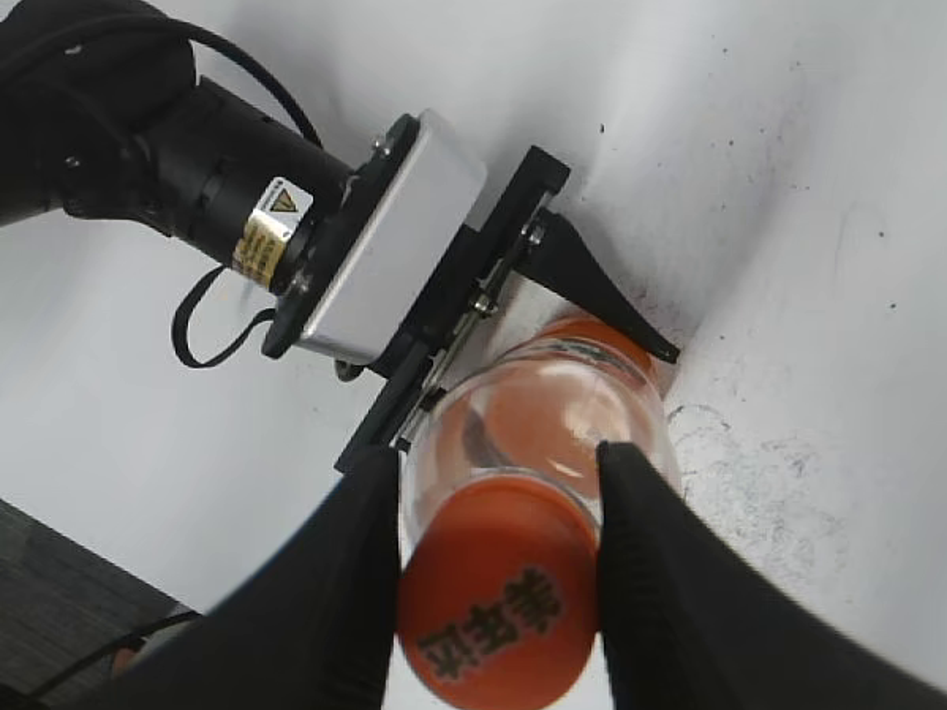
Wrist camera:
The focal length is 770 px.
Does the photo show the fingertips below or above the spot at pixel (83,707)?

Above

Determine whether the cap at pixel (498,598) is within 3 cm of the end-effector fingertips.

Yes

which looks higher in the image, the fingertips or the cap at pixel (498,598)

The fingertips

